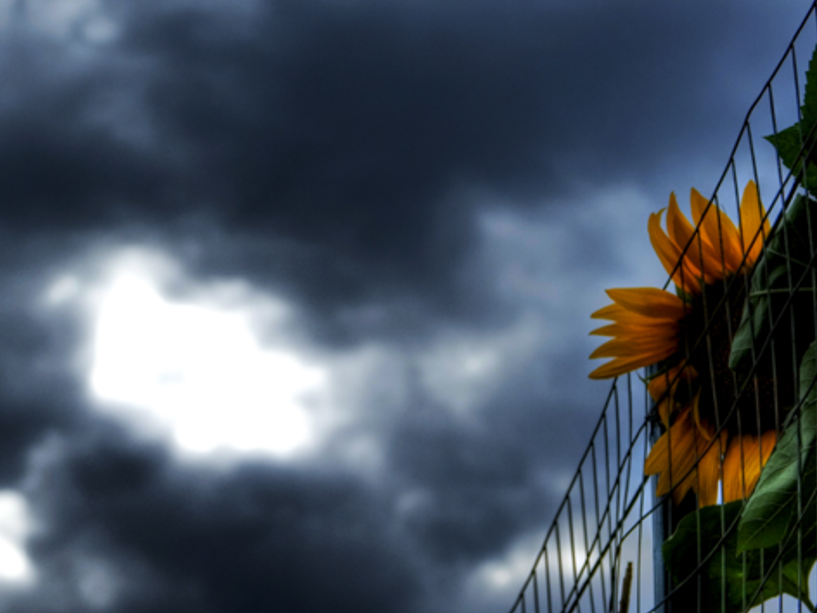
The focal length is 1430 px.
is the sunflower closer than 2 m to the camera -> Yes.
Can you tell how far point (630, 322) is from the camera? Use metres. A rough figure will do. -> 1.4
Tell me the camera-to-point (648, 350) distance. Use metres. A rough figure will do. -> 1.4
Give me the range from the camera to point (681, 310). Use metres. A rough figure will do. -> 1.4
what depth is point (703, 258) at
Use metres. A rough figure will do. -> 1.4
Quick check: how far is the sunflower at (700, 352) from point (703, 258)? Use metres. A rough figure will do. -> 0.1
